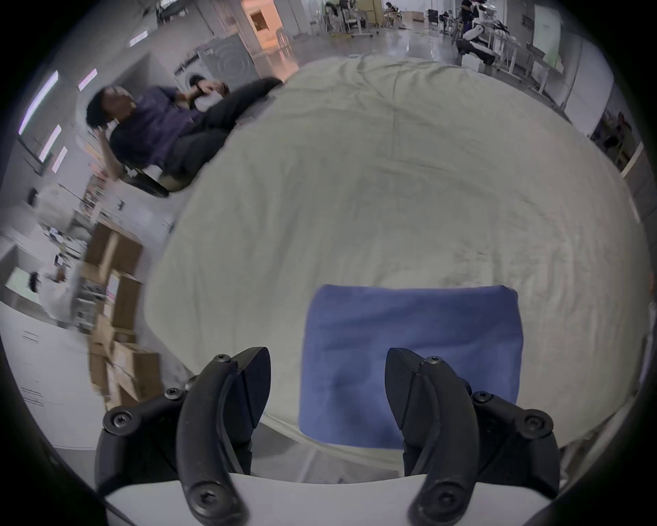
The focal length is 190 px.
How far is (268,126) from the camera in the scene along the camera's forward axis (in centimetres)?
41.7

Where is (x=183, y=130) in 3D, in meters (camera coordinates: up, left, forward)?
(0.494, 0.538, 0.473)

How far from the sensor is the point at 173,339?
264 mm

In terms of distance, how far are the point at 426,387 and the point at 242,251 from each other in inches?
11.53

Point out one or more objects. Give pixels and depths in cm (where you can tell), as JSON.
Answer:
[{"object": "blue shirt", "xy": [438, 332]}, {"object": "olive-green sheet", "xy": [355, 185], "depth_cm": 29.4}]

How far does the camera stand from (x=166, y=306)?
0.290m

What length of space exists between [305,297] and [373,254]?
10.6cm

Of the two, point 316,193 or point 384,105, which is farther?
point 384,105

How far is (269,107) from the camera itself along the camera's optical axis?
0.465m

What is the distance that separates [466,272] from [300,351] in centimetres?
23.7

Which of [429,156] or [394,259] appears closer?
[394,259]

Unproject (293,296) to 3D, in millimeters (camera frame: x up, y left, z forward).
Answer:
(-43, 47, 250)

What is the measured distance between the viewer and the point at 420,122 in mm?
317

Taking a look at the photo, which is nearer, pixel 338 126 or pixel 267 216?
pixel 267 216

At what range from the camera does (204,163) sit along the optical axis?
430 millimetres

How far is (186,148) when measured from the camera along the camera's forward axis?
430mm

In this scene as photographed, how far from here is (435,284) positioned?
0.223m

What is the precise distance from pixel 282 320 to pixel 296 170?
10.36 inches
